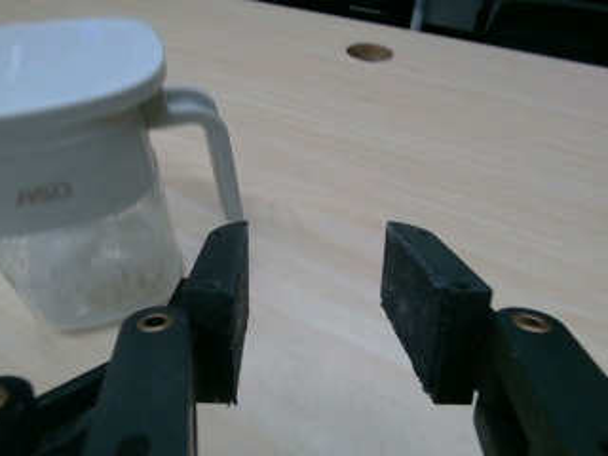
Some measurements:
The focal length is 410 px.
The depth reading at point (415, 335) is 3 in.
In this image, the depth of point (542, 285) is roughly 9 in.
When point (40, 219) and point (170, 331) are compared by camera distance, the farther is point (40, 219).
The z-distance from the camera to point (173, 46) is 17 in.
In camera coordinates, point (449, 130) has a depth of 13 in.
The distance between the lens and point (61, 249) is 6 in.
